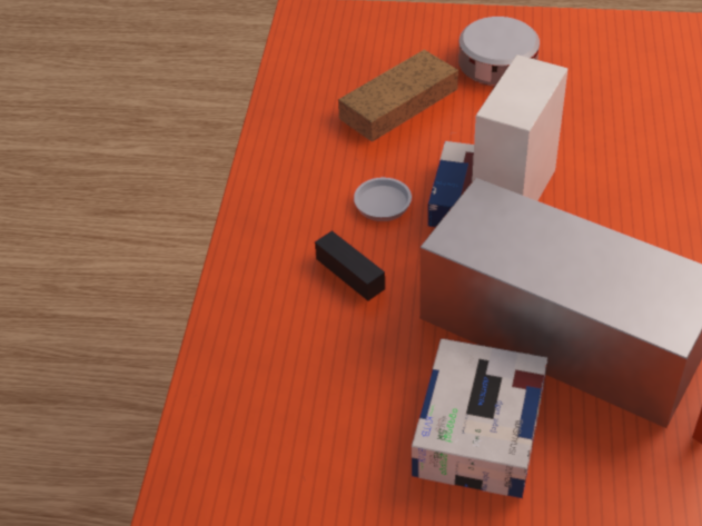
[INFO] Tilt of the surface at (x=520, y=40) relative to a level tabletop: 0°
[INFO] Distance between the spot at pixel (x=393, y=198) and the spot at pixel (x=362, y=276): 12.3 centimetres
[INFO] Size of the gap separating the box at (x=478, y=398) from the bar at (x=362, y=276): 9.7 centimetres
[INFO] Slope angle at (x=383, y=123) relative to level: 90°
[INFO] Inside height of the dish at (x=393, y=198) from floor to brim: 0.6 centimetres
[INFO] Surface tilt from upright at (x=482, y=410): 90°
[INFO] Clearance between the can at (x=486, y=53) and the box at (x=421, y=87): 2.0 centimetres
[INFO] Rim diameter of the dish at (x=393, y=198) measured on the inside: 4.9 centimetres
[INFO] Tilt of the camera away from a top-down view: 43°
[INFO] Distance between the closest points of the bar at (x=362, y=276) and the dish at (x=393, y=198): 4.6 centimetres
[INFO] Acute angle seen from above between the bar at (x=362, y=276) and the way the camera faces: 39°
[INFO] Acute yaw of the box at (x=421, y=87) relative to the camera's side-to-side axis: 42°
